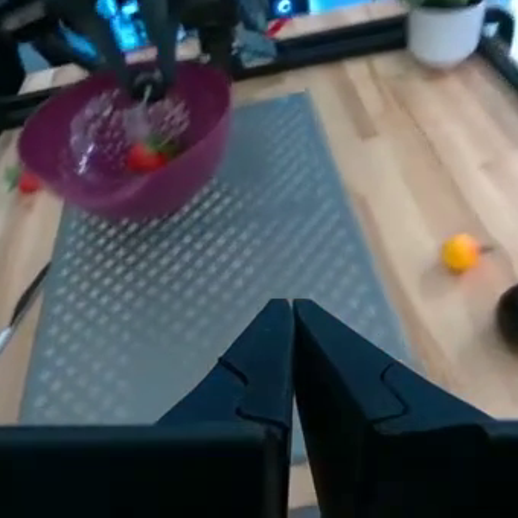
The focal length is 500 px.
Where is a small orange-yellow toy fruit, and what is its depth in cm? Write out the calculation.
Location: (460, 249)
Opposite edges: (447, 266), (474, 239)
Span in pixels = √((474 - 447)² + (266 - 239)²) = 38 px
True span ≈ 3.3 cm
Depth = focal length · true span / span in pixels = 500 · 3.3 / 38 = 43.4 cm
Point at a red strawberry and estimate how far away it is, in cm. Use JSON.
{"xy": [142, 157], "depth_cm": 36.8}
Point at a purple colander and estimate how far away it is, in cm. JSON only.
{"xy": [75, 142], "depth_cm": 36.7}
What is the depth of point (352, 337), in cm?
8.4
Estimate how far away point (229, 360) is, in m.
0.077
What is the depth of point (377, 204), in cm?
53.1
